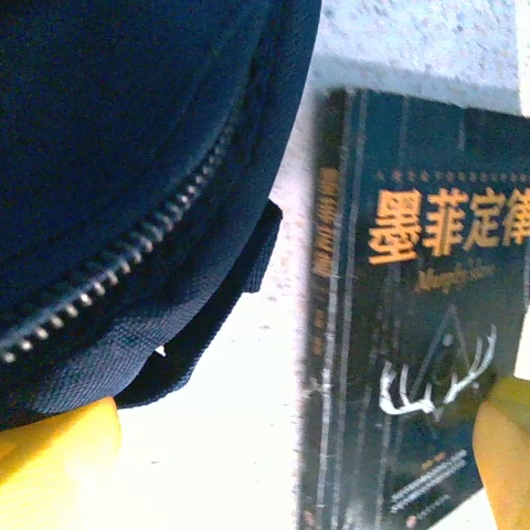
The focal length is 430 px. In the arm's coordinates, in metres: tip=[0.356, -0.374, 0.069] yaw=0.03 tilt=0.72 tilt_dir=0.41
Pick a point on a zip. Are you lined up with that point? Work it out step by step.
Zip: pixel (70, 298)
Where the gripper would land if it went straight down: (203, 355)
Gap right in the picture: about -0.037 m
Gap up in the picture: about 0.030 m
Picture right, in the arm's axes = (cos(yaw), sin(yaw)) = (cos(0.03), sin(0.03)) = (1.000, 0.030)
Picture up, in the arm's axes = (-sin(yaw), cos(yaw)) = (-0.030, 1.000)
Move = gap right * picture right + gap up * picture up = -0.037 * (1.000, 0.030) + 0.030 * (-0.030, 1.000) = (-0.038, 0.029) m
Target = tip + move = (0.356, -0.374) + (-0.038, 0.029) = (0.318, -0.345) m
Distance to move = sqrt((-0.038)^2 + 0.029^2) = 0.048 m
Lined up (within 0.02 m)? 0.048 >= 0.02, so no
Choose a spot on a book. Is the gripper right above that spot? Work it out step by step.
Book: pixel (437, 192)
Where the gripper would land if it went straight down: (203, 355)
Gap right in the picture: about 0.099 m
Gap up in the picture: about 0.044 m
Picture right, in the arm's axes = (cos(yaw), sin(yaw)) = (cos(0.03), sin(0.03)) = (1.000, 0.030)
Picture up, in the arm's axes = (-sin(yaw), cos(yaw)) = (-0.030, 1.000)
Move = gap right * picture right + gap up * picture up = 0.099 * (1.000, 0.030) + 0.044 * (-0.030, 1.000) = (0.098, 0.047) m
Target = tip + move = (0.356, -0.374) + (0.098, 0.047) = (0.454, -0.327) m
Distance to move = sqrt(0.098^2 + 0.047^2) = 0.109 m
Lined up (within 0.02 m)? 0.109 >= 0.02, so no
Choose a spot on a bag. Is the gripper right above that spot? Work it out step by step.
Bag: pixel (114, 133)
Where the gripper would land if it went straight down: (203, 355)
Gap right in the picture: about -0.020 m
Gap up in the picture: about 0.062 m
Picture right, in the arm's axes = (cos(yaw), sin(yaw)) = (cos(0.03), sin(0.03)) = (1.000, 0.030)
Picture up, in the arm's axes = (-sin(yaw), cos(yaw)) = (-0.030, 1.000)
Move = gap right * picture right + gap up * picture up = -0.020 * (1.000, 0.030) + 0.062 * (-0.030, 1.000) = (-0.022, 0.061) m
Target = tip + move = (0.356, -0.374) + (-0.022, 0.061) = (0.334, -0.313) m
Distance to move = sqrt((-0.022)^2 + 0.061^2) = 0.065 m
Lined up (within 0.02 m)? 0.065 >= 0.02, so no
